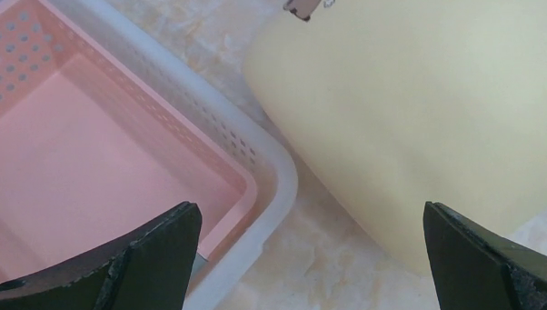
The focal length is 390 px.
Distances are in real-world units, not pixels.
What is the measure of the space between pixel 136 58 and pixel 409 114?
0.747 ft

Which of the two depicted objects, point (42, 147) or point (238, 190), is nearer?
point (238, 190)

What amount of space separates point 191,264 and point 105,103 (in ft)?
1.066

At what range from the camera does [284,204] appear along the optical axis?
266 mm

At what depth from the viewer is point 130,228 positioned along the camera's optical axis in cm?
37.0

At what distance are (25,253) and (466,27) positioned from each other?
1.307 feet

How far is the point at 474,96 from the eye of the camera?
0.187m

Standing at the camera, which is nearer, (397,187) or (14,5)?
(397,187)

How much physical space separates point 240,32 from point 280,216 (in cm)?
26.0

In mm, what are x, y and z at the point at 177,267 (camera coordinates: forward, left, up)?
(128, 30, -36)

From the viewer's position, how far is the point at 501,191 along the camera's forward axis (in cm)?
19.8

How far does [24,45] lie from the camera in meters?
0.396

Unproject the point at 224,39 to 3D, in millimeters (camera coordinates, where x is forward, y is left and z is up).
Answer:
(447, 53, 129)

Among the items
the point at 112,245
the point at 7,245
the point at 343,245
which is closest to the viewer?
the point at 112,245

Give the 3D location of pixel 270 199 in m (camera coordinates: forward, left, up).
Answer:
(0.273, 0.002, -0.031)

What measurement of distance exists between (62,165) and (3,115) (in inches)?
3.45

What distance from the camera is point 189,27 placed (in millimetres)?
458

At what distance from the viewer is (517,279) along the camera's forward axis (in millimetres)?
77

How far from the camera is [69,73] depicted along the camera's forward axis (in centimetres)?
43.4

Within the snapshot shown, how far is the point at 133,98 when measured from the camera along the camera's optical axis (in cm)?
40.9

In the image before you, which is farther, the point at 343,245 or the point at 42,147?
the point at 42,147

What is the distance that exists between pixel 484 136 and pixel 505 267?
0.127 metres

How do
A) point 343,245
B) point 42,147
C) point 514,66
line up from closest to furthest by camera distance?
1. point 514,66
2. point 343,245
3. point 42,147
